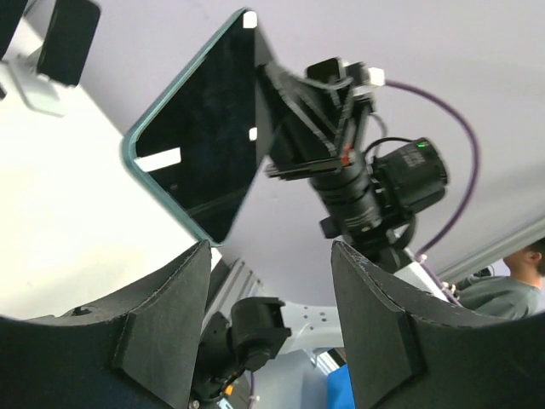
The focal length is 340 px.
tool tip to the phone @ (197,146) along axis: 0.046 metres
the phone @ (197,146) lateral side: left
